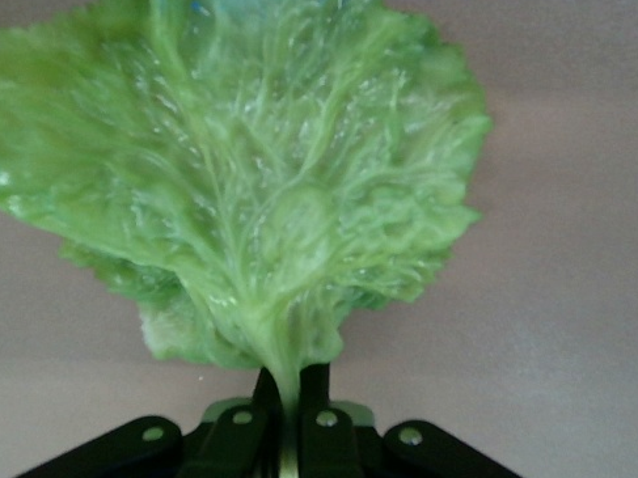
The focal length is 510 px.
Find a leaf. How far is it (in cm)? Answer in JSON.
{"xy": [237, 168], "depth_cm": 10.3}
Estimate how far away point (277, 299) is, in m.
0.113
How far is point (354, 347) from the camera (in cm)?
16.3
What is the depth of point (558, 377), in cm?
17.0
